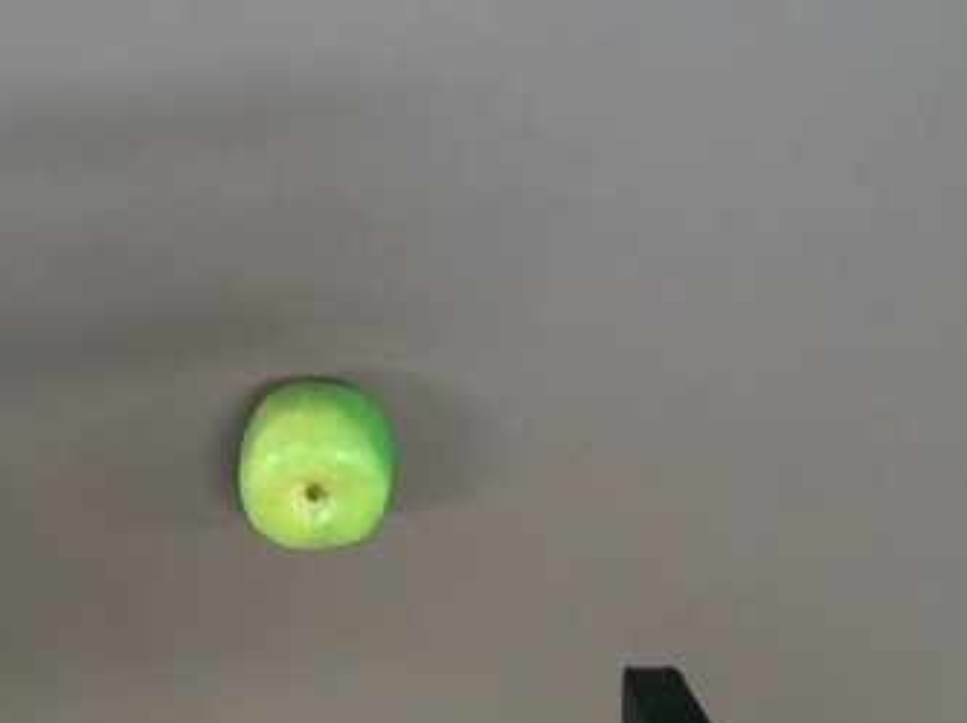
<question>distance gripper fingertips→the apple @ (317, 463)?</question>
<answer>About 37.2 cm straight-line.</answer>
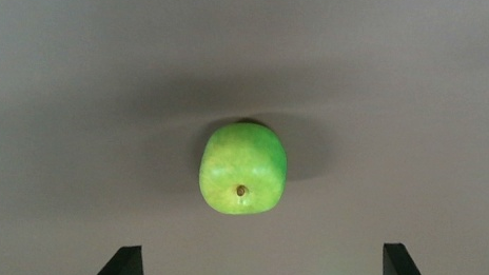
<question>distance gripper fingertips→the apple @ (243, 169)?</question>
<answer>About 17.7 cm straight-line.</answer>
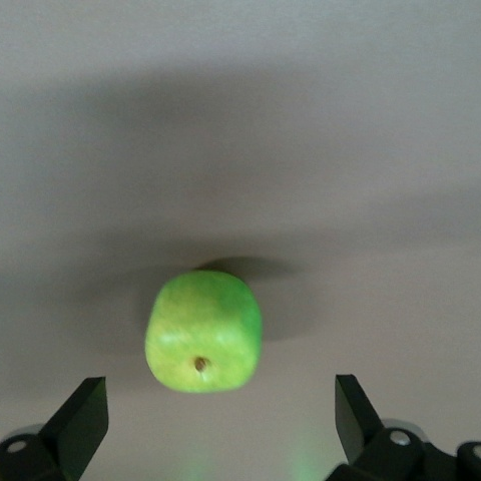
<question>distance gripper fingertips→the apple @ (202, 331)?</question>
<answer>About 7.1 cm straight-line.</answer>
